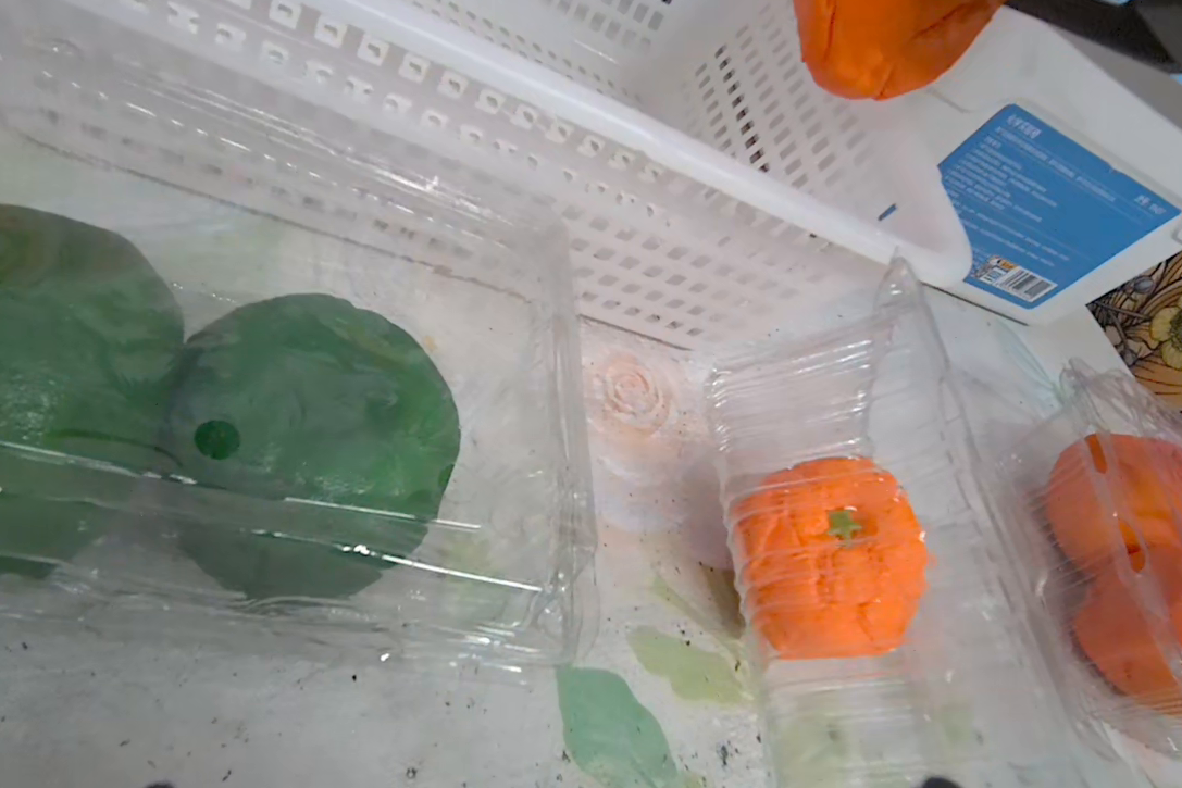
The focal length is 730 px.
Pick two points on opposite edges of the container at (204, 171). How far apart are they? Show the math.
Physical size: about 13.1 cm
Edge pixels: (56, 620), (101, 18)
Apparent size = sqrt((101 - 56)^2 + (620 - 18)^2) = 604 px
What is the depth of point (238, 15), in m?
0.166
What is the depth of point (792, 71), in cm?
35.4
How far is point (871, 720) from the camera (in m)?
0.268
